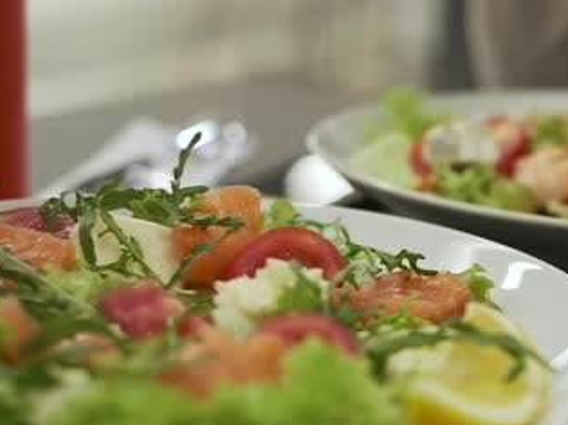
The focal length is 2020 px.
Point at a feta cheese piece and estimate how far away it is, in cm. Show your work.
Pixel: (256, 294)
Edges: (213, 317), (320, 269)
Span in the image = sqrt((320 - 213)^2 + (317 - 269)^2) = 117 px
Real span ≈ 4.0 cm
Depth = focal length * real span / span in the image = 2020 * 4.0 / 117 = 69.1 cm
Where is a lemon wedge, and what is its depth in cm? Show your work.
Pixel: (471, 388)
Edges: (404, 395), (549, 379)
Span in the image = sqrt((549 - 404)^2 + (395 - 379)^2) = 146 px
Real span ≈ 4.6 cm
Depth = focal length * real span / span in the image = 2020 * 4.6 / 146 = 63.6 cm
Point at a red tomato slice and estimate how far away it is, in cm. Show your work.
Pixel: (287, 251)
Edges: (233, 258), (338, 249)
Span in the image = sqrt((338 - 233)^2 + (258 - 249)^2) = 105 px
Real span ≈ 3.9 cm
Depth = focal length * real span / span in the image = 2020 * 3.9 / 105 = 75.0 cm
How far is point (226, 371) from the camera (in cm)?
61.1
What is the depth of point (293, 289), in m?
0.683
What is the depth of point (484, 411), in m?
0.624
